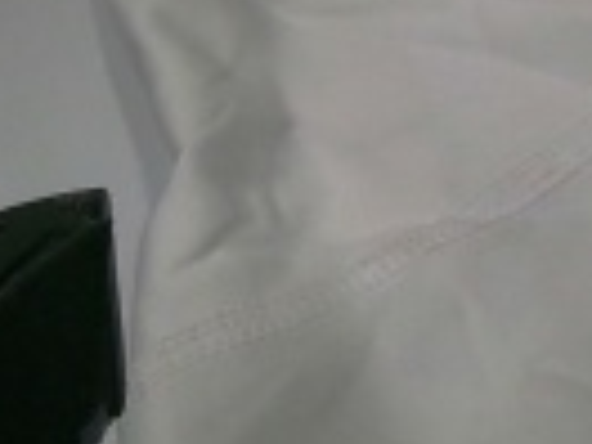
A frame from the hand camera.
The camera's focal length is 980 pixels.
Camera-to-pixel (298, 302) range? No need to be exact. 15 centimeters or so.
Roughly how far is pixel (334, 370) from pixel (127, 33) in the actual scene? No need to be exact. It's about 8 centimeters.
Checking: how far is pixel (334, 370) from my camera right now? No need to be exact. Estimated at 14 centimeters.
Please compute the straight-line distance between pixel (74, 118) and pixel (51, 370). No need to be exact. My estimate is 11 centimeters.
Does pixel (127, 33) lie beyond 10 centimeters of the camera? yes
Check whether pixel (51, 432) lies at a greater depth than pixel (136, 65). no
